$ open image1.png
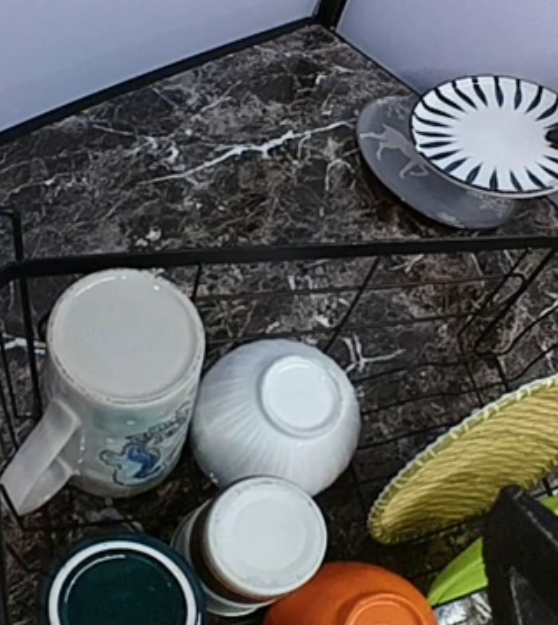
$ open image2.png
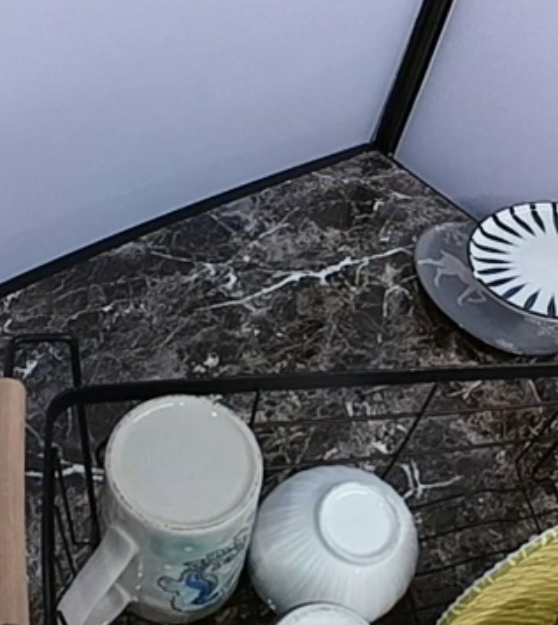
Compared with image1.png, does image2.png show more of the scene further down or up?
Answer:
up
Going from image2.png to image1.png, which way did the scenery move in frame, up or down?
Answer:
up
